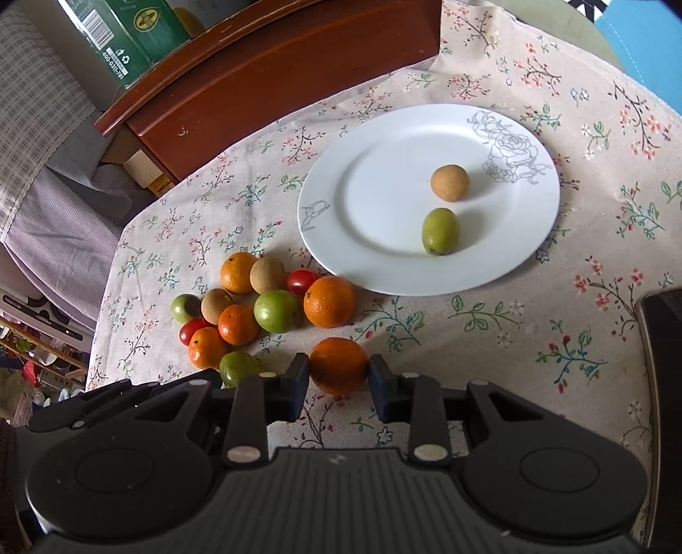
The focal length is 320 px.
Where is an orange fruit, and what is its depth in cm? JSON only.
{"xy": [339, 364], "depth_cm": 13.6}
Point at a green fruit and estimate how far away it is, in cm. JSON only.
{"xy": [439, 227], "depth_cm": 18.3}
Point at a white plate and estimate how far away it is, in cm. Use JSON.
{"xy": [365, 200], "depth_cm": 24.6}
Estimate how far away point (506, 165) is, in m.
0.209
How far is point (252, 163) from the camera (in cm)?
34.7
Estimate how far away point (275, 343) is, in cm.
21.5
